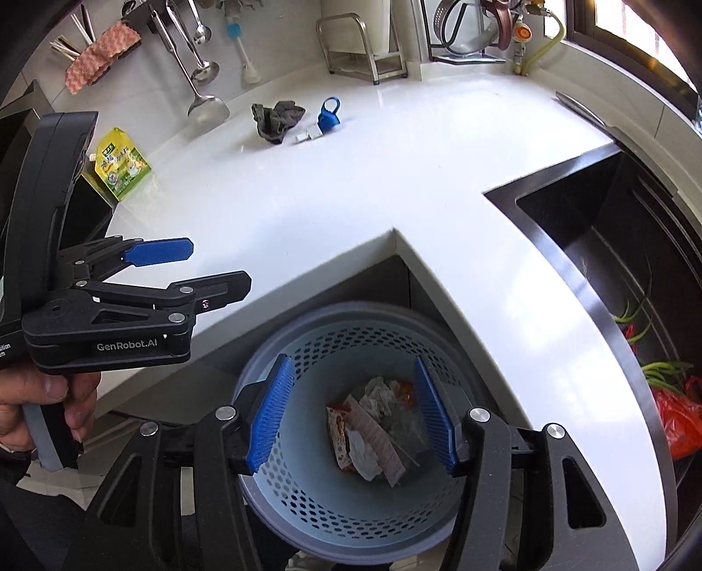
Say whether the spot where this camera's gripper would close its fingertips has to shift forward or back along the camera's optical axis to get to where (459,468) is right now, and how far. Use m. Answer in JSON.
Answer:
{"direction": "back", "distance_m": 0.068}

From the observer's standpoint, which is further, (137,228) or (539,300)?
(137,228)

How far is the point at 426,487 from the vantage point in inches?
10.98

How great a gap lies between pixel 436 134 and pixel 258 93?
499 mm

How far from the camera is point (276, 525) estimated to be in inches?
7.29

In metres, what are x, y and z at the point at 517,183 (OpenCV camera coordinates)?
(0.168, -0.118, 0.219)

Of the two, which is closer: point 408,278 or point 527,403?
point 527,403

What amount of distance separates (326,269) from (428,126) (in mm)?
243

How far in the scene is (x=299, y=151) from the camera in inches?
12.50

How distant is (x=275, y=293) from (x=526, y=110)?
1.542 ft

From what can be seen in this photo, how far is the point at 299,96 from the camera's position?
45.1 centimetres

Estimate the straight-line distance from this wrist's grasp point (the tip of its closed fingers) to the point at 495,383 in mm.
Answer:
105

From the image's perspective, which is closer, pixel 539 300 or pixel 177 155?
pixel 539 300

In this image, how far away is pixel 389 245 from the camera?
0.237 m

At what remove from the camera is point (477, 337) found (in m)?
0.165

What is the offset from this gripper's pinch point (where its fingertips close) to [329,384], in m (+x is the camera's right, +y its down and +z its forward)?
(-0.037, 0.095, 0.276)

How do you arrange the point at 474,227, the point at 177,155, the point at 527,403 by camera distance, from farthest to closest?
1. the point at 177,155
2. the point at 474,227
3. the point at 527,403

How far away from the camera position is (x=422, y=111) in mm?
316

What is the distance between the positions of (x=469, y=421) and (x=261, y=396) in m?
0.070

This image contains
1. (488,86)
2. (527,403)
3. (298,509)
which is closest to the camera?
(527,403)

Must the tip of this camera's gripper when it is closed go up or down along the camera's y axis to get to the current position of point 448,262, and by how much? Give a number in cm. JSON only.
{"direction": "up", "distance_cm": 6.5}

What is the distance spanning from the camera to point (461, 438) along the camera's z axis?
0.069 metres

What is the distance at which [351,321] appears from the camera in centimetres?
28.2

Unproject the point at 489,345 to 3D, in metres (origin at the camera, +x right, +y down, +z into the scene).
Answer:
(0.090, 0.030, 0.160)

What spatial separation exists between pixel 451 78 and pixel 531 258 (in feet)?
1.531

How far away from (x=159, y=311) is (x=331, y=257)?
14.9 centimetres

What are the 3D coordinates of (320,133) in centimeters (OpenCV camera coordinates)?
(-4.4, -22.8, 32.0)
